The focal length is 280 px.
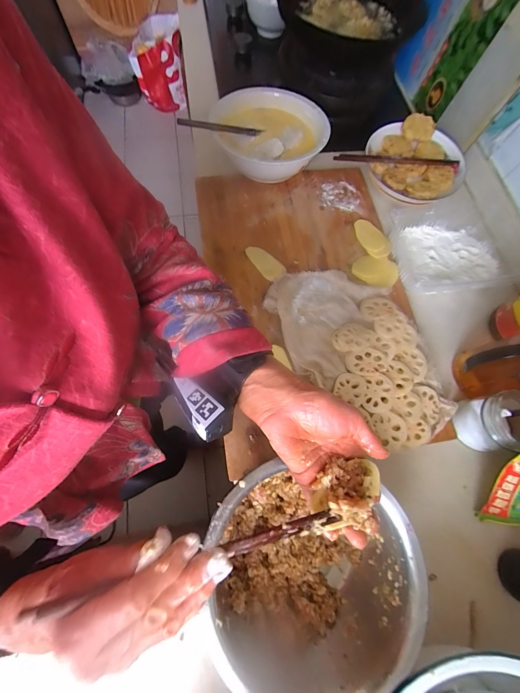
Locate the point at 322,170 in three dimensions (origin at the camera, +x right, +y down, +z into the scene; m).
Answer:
(0.139, -0.387, 0.622)

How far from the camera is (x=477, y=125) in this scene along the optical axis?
59.6 cm

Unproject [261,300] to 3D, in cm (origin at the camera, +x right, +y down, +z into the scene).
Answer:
(0.2, -8.0, 49.1)

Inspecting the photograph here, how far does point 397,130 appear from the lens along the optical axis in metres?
0.64

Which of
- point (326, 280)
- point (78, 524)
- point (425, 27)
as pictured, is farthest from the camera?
point (425, 27)

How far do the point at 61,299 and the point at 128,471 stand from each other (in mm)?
297

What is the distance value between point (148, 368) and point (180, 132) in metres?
2.08

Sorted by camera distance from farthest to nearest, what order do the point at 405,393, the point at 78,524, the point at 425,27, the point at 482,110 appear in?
1. the point at 425,27
2. the point at 482,110
3. the point at 405,393
4. the point at 78,524

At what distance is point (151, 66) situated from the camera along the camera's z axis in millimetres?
1709

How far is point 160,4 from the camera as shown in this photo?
1.57 m

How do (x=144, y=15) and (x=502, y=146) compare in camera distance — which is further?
(x=144, y=15)

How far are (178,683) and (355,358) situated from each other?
474mm

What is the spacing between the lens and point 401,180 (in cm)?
58.1

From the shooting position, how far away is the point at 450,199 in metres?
0.56

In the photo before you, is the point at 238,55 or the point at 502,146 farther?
the point at 238,55

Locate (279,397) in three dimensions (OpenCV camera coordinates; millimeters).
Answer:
(17, 44, 241)

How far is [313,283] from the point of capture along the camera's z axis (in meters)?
0.51

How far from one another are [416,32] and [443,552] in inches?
42.60

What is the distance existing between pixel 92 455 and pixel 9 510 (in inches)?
4.99

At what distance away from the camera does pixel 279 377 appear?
246 millimetres

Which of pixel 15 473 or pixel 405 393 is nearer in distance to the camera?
pixel 15 473

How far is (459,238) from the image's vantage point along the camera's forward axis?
0.59m

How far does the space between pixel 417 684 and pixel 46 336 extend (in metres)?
0.44
